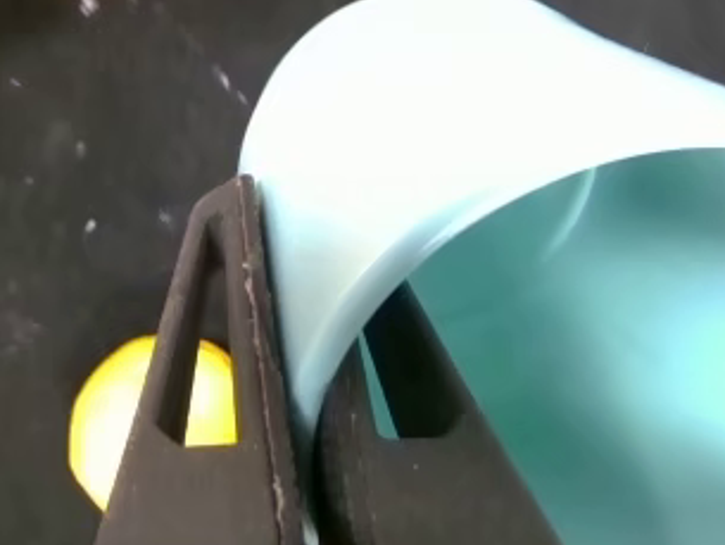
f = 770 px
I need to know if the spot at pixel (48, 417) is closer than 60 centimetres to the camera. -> yes
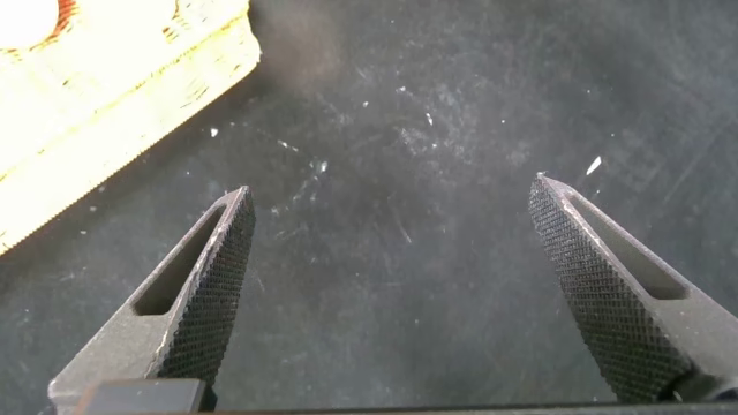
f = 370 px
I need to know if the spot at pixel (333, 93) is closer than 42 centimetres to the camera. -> yes
